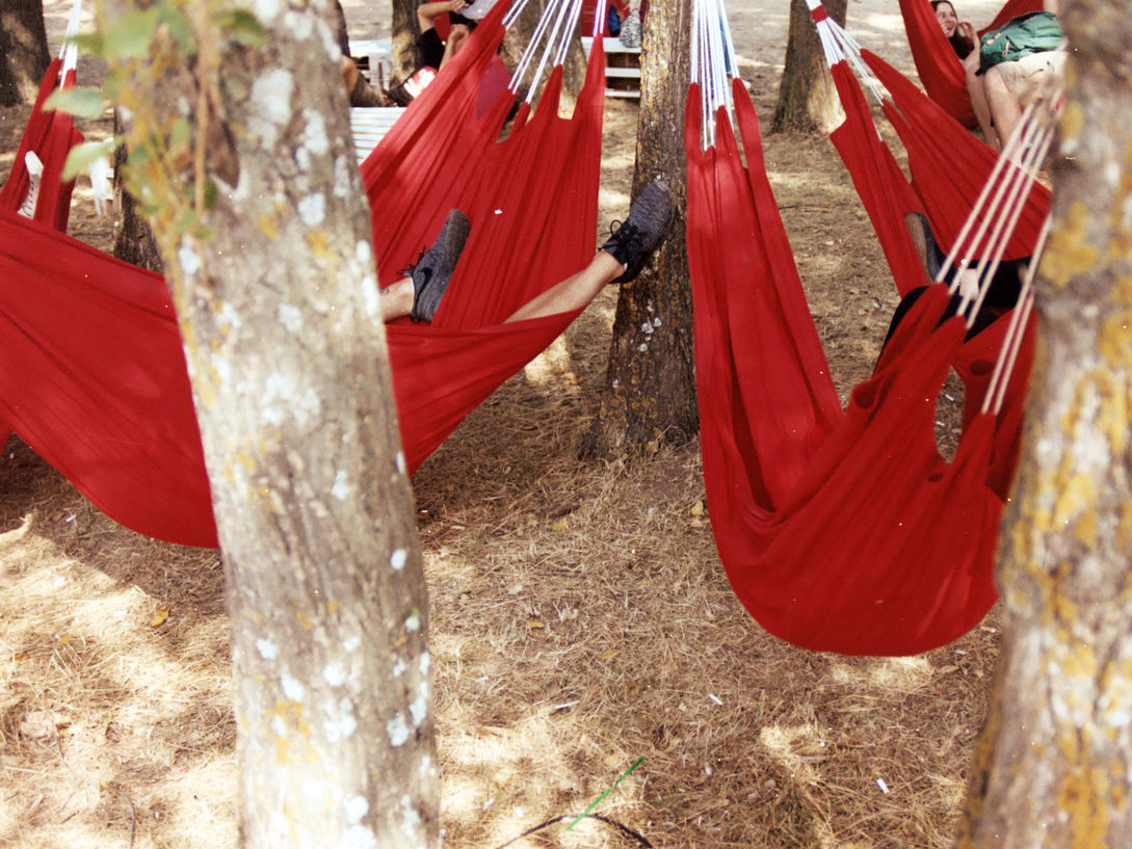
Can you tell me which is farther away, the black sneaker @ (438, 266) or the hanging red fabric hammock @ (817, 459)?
black sneaker

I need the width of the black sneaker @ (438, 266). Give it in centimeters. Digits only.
8.6

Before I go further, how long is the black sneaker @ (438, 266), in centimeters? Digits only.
28.5

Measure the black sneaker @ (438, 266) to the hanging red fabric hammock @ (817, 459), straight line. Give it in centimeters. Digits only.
122.6

